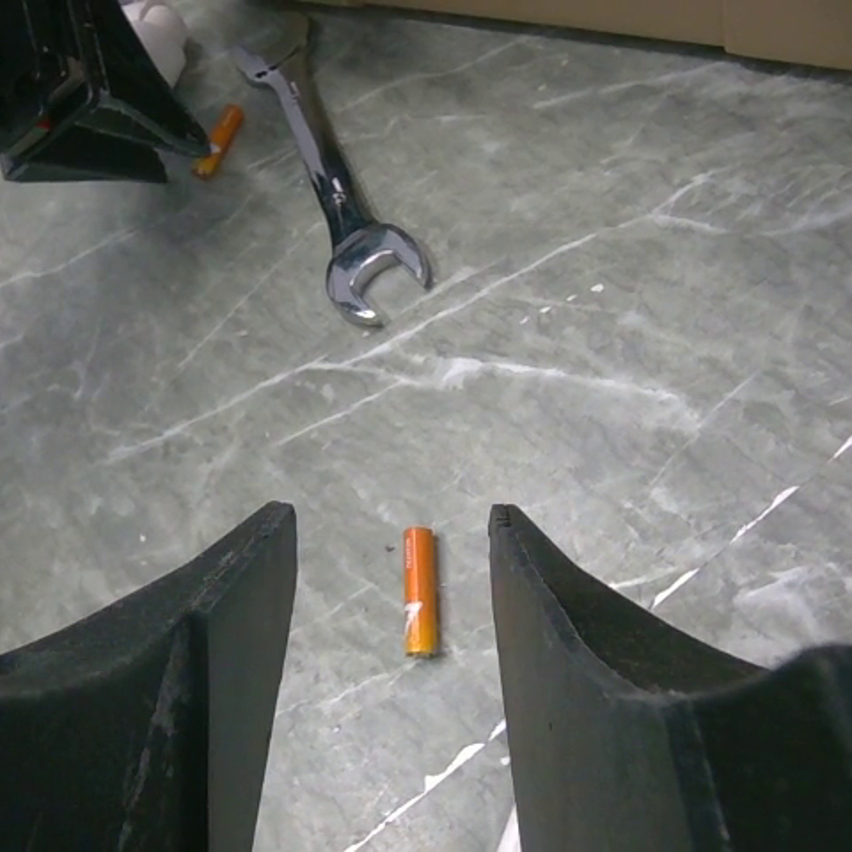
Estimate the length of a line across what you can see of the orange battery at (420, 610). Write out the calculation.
Physical span ~ 4.2 cm
Edge pixels: (418, 527), (422, 655)
Span in pixels = sqrt((422 - 418)**2 + (655 - 527)**2) = 128 px
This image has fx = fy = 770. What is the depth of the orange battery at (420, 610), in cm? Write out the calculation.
Depth = focal length * physical span / span in pixels = 770 * 4.2 / 128 = 25.3 cm
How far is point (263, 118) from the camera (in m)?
0.405
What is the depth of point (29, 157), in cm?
34.2
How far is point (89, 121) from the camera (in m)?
0.323
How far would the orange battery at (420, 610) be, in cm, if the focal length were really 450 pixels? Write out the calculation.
Depth = focal length * physical span / span in pixels = 450 * 4.2 / 128 = 14.8 cm
